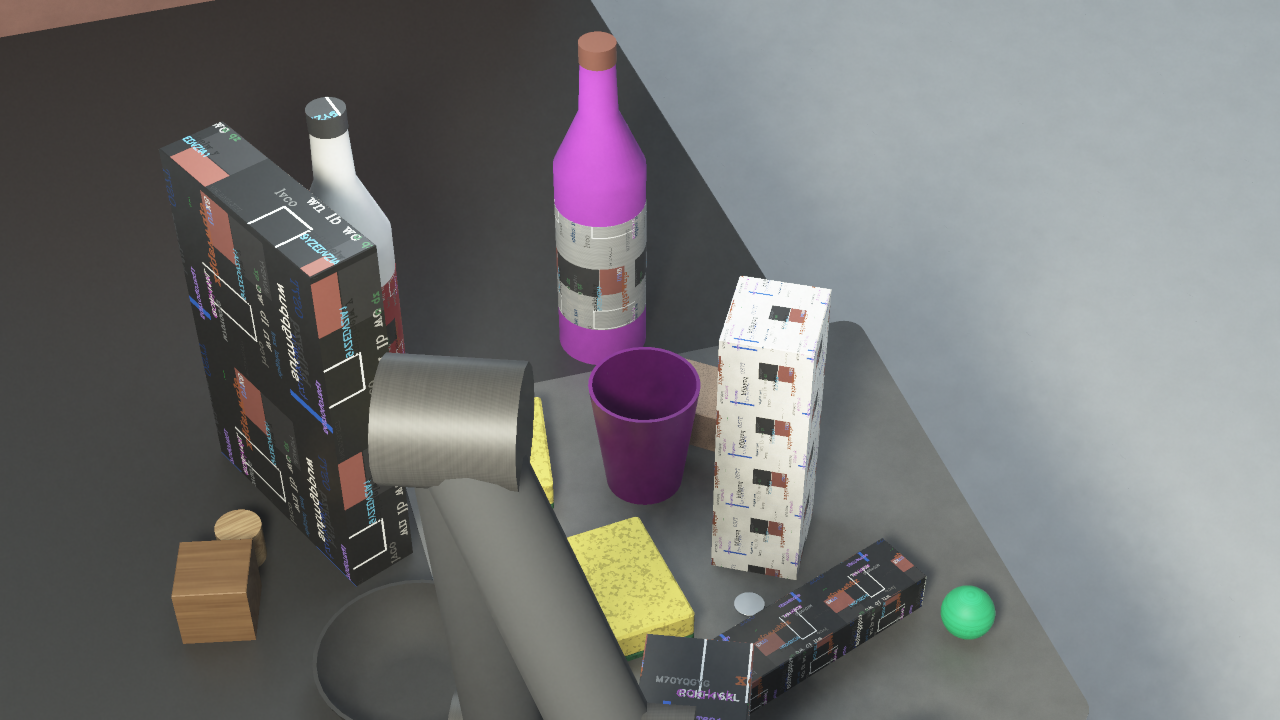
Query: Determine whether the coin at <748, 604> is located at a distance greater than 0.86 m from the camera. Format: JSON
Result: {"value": true}
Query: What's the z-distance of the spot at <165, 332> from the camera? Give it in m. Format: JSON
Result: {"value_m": 1.66}
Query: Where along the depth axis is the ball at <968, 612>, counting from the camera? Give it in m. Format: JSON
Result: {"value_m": 1.37}
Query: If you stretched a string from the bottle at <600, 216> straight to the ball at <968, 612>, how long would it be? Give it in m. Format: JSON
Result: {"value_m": 0.43}
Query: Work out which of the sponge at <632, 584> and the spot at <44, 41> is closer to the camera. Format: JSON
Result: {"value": "sponge at <632, 584>"}
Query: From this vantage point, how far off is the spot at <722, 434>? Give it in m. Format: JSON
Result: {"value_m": 1.36}
